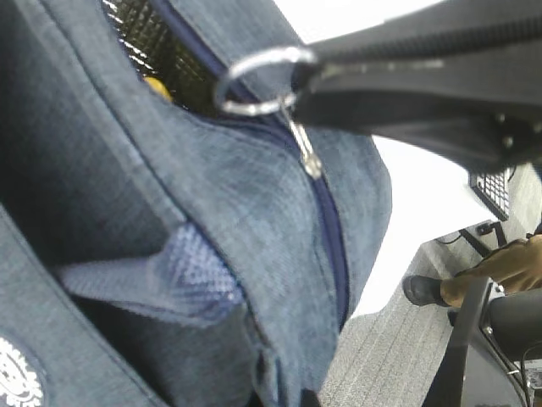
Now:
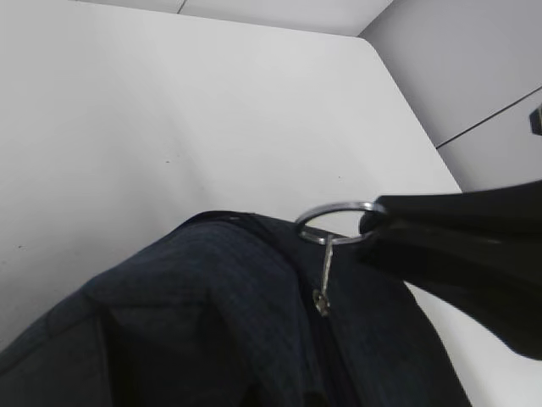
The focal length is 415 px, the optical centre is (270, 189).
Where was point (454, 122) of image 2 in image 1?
out of view
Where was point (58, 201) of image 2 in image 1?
out of view
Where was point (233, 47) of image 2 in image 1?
out of view
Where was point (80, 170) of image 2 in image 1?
out of view
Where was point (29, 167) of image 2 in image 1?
out of view
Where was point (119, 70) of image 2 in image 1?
out of view
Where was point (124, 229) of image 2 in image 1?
out of view
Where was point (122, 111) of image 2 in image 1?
out of view
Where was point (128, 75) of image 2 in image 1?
out of view
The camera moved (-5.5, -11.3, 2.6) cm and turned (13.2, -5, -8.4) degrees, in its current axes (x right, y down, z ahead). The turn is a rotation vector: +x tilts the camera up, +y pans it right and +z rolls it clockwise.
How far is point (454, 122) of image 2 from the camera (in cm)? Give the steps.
In image 1: out of view, so can't triangulate
Estimated depth ≈ 70.6 cm
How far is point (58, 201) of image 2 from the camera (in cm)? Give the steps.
In image 1: out of view, so can't triangulate
Estimated depth ≈ 30.0 cm
